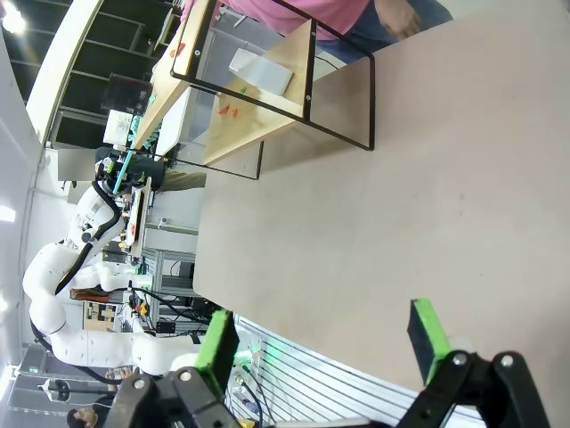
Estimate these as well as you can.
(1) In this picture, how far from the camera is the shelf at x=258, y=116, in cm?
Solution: 57
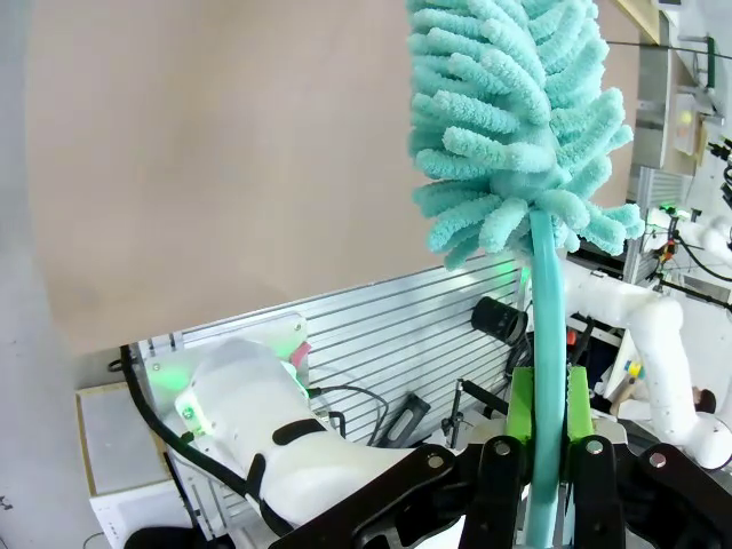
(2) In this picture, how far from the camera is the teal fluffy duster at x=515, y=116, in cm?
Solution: 13
